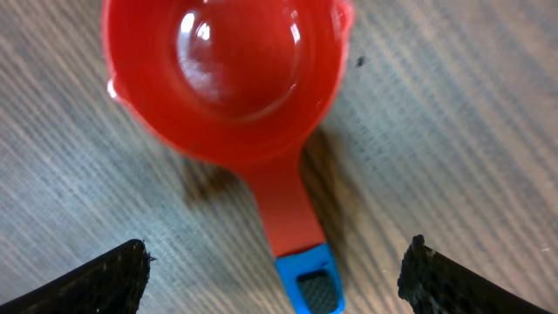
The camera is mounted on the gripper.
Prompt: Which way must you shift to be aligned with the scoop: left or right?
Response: left

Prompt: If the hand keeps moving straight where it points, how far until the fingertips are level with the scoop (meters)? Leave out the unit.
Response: 0.037

